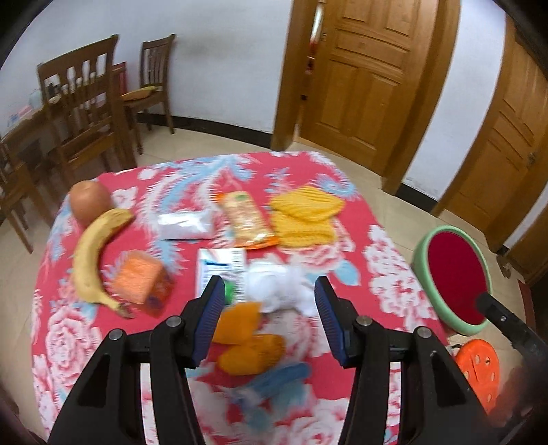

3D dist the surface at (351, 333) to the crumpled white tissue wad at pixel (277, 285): 11.5 cm
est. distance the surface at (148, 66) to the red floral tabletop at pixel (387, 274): 205.4 cm
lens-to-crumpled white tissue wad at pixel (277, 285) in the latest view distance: 18.2 cm
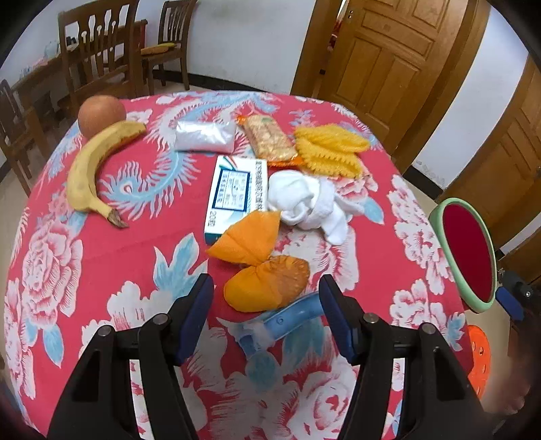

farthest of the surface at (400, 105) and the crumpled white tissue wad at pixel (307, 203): the surface at (400, 105)
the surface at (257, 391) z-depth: 10.8 cm
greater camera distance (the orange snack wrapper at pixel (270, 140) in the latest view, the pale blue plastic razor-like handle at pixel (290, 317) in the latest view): the orange snack wrapper
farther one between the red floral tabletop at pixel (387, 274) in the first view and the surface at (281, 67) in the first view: the surface at (281, 67) in the first view
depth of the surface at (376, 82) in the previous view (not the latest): 107.3 cm
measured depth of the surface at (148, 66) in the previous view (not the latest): 114.0 cm
